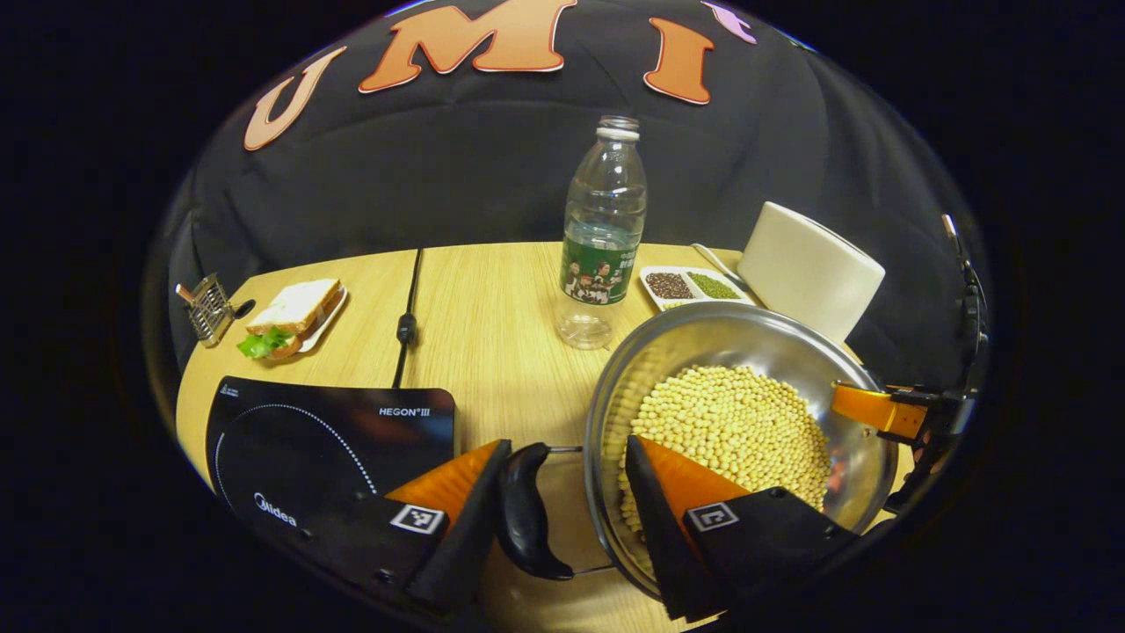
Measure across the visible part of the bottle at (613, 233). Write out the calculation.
True size ≈ 5.8 cm
Opposite edges: (564, 226), (640, 238)
Apparent size = sqrt((640 - 564)^2 + (238 - 226)^2) = 77 px
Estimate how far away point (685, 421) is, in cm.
17.8
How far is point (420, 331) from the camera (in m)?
0.26
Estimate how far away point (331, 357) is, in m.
0.21
